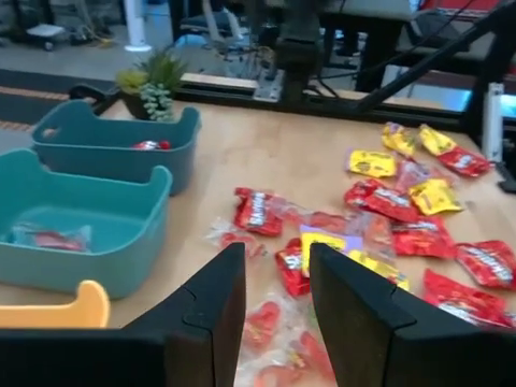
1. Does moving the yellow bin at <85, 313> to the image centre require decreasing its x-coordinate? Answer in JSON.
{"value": "no"}
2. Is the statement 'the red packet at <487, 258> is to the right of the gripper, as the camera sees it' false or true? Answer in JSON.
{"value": "true"}
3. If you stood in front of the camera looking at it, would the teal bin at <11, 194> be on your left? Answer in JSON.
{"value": "no"}
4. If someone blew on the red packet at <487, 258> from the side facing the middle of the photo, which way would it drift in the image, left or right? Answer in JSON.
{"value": "right"}
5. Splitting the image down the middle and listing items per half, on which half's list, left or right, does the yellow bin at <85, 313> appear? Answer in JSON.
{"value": "left"}
